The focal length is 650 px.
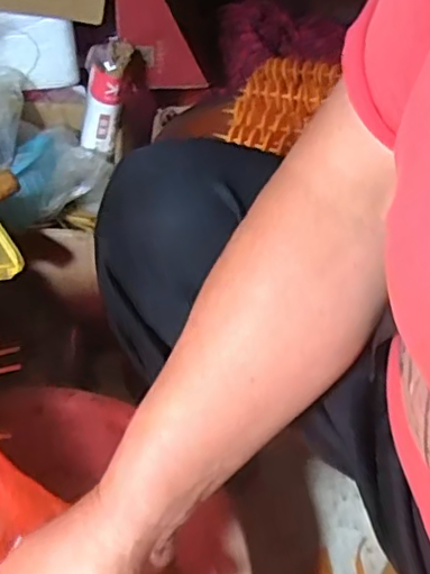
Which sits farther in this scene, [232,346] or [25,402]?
[25,402]

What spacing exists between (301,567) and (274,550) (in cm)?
3.2

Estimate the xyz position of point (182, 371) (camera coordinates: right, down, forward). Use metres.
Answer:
(-0.017, 0.044, 0.338)

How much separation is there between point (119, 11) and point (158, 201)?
463 millimetres

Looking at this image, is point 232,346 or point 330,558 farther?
point 330,558

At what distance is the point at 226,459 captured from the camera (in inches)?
13.62

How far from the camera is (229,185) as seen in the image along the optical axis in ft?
1.224

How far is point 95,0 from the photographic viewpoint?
0.750 m

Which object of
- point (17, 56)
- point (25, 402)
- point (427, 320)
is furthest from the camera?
point (17, 56)

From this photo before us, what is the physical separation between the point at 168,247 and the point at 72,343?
0.450m

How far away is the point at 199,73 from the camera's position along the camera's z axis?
85.2 centimetres

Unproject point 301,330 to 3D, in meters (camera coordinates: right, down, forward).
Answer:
(0.044, 0.022, 0.326)

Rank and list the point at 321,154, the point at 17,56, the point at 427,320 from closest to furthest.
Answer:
the point at 427,320 < the point at 321,154 < the point at 17,56

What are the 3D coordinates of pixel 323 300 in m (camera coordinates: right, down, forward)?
(0.055, 0.007, 0.324)

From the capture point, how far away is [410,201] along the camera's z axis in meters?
0.221

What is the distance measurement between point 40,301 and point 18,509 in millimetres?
413

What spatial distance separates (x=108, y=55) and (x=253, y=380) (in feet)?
1.929

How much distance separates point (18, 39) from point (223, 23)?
30.4cm

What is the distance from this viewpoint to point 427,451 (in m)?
0.274

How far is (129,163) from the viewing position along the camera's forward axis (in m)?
0.412

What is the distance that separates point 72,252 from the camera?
0.725 m

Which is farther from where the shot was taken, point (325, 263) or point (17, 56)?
point (17, 56)

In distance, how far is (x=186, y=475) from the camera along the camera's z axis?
0.337m
